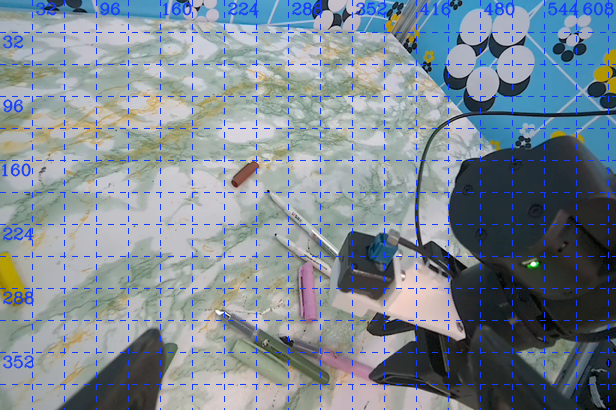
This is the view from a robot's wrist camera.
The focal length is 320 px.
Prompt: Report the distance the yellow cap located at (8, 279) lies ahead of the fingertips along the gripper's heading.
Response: approx. 0.13m

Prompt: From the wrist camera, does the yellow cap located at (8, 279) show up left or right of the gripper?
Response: left

